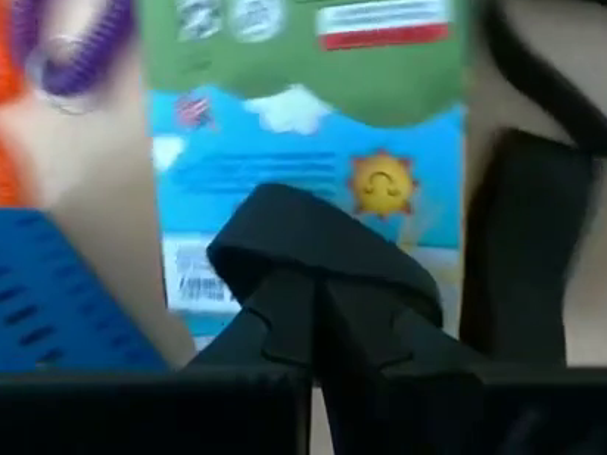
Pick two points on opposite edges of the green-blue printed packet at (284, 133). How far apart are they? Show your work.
True size: about 6.8 cm
Opposite edges: (151, 133), (463, 133)
Size in the image = 463 - 151 = 312 px
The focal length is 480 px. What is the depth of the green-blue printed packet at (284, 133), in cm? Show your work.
Distance from the camera = focal length * true size / size in the image = 480 * 6.8 / 312 = 10.5 cm
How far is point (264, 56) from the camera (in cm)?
9.9
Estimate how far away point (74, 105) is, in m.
0.156
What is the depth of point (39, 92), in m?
0.160
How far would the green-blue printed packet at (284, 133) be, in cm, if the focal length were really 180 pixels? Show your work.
Distance from the camera = focal length * true size / size in the image = 180 * 6.8 / 312 = 3.9 cm
